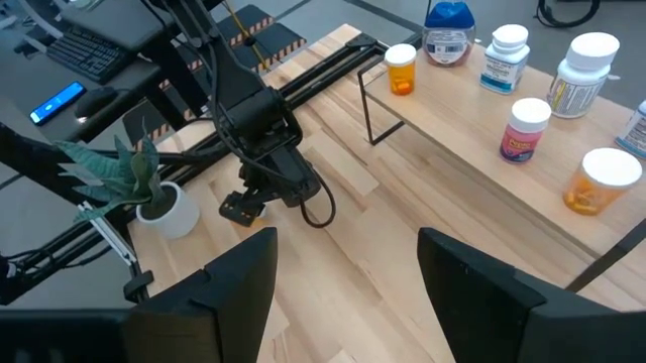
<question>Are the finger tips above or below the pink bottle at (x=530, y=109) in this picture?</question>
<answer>The finger tips appear below the pink bottle at (x=530, y=109) in the picture.</answer>
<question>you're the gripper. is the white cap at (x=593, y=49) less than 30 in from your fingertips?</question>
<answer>Yes.</answer>
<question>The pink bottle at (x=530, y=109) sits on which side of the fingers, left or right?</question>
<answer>I'd say right.</answer>
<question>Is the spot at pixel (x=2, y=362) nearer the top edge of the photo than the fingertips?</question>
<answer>No.</answer>
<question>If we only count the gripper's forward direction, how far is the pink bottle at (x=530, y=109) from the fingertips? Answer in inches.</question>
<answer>That'd be 10.6 in.</answer>
